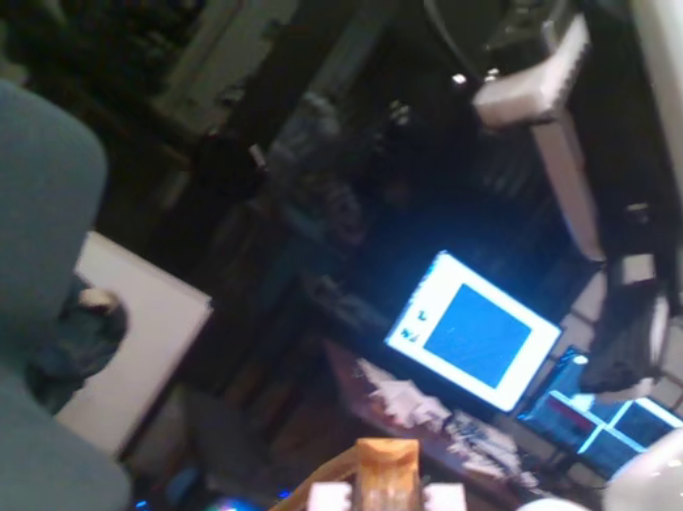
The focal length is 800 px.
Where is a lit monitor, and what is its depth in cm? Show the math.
Position in the image: (471, 329)
Edge pixels: (411, 295), (534, 373)
Apparent span = √((534 - 411)² + (373 - 295)²) = 146 px
Actual span ≈ 42.0 cm
Distance from the camera = focal length · actual span / apparent span = 800 · 42.0 / 146 = 230.1 cm
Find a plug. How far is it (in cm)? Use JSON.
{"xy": [384, 503], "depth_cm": 12.5}
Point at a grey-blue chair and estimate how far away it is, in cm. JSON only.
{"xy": [30, 327], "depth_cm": 148.6}
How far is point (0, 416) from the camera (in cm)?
139.7
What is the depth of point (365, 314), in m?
2.80
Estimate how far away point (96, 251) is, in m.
1.94
